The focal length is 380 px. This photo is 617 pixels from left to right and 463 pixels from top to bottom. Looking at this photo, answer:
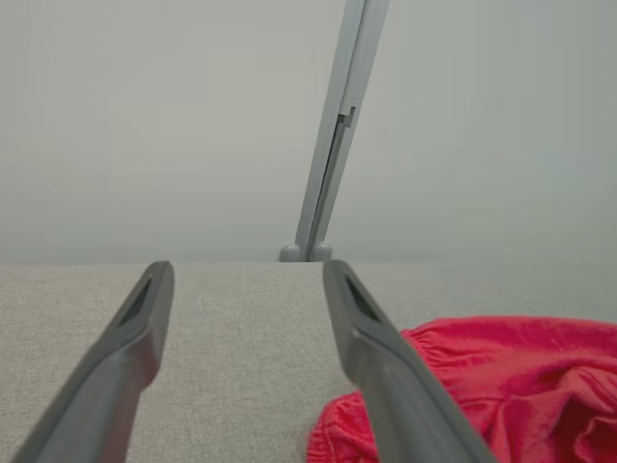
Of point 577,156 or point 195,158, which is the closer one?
point 195,158

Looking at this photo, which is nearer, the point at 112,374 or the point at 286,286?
the point at 112,374

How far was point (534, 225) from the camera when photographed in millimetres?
935

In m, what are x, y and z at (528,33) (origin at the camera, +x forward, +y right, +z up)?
(0.699, 0.375, 0.340)

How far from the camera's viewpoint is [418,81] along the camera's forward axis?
2.243 ft

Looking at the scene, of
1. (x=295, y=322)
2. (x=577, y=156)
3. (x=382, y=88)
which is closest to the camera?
(x=295, y=322)

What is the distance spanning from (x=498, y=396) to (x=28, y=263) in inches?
26.97

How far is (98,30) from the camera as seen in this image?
481 millimetres

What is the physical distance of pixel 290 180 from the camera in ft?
2.25

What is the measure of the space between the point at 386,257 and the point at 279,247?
0.830 feet

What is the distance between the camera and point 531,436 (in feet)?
0.60

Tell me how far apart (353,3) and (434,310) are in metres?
0.47

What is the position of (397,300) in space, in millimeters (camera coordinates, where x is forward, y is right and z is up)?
(394, 89, -70)

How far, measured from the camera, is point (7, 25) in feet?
1.44

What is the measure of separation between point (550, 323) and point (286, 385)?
0.561ft

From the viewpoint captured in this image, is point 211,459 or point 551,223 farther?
point 551,223

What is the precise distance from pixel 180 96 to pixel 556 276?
588 mm

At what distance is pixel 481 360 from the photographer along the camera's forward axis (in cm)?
22.8

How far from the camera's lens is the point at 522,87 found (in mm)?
748

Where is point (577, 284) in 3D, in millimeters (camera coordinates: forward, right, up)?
(538, 354, -71)

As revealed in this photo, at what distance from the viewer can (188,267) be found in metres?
0.39

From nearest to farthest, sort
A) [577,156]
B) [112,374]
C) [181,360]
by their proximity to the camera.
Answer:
[112,374] < [181,360] < [577,156]

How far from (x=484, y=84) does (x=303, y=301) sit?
58.3cm
